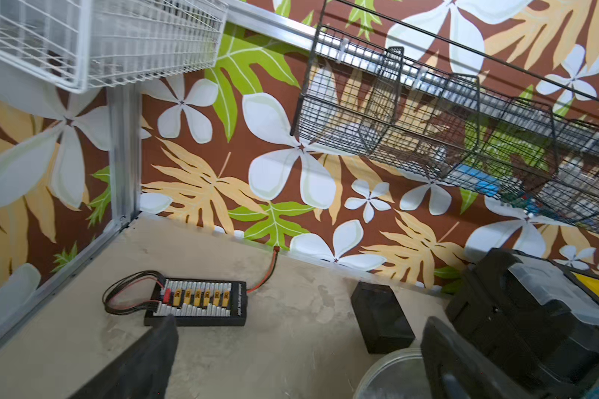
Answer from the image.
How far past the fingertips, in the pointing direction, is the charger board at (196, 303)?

8.0in.

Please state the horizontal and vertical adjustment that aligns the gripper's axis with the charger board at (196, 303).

6.3in to the left / 8.9in down.

